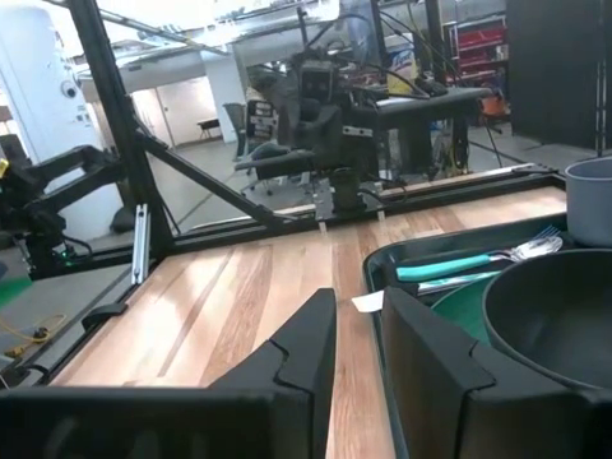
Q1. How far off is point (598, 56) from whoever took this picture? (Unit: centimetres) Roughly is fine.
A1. 361 centimetres

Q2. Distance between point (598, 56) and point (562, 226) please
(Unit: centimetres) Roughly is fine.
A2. 412 centimetres

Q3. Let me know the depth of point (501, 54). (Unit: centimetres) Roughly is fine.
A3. 459 centimetres

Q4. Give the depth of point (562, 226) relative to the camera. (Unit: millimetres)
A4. 539 millimetres

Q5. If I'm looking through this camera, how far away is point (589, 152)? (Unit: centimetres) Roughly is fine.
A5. 395 centimetres

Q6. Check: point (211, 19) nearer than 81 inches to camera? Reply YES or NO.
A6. NO

